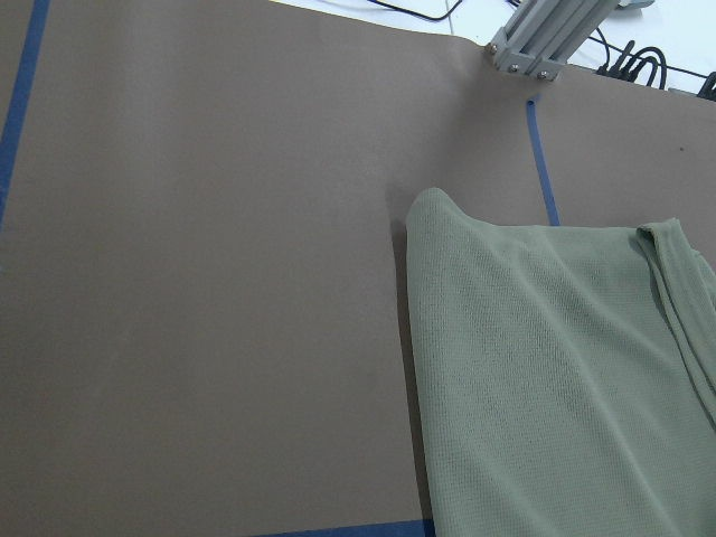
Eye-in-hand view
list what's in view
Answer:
green cloth, brown-grey tabletop, blue tape, metal post, black cables
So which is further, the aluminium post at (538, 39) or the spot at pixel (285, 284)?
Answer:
The aluminium post at (538, 39)
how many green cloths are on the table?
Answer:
one
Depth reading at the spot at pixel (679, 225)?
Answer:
46.7 centimeters
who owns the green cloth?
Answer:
can't tell from the photo
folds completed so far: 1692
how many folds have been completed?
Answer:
1692 folds have been completed so far.
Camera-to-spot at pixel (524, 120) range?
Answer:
47.4 centimeters
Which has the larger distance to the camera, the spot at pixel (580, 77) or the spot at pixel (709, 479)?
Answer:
The spot at pixel (580, 77)
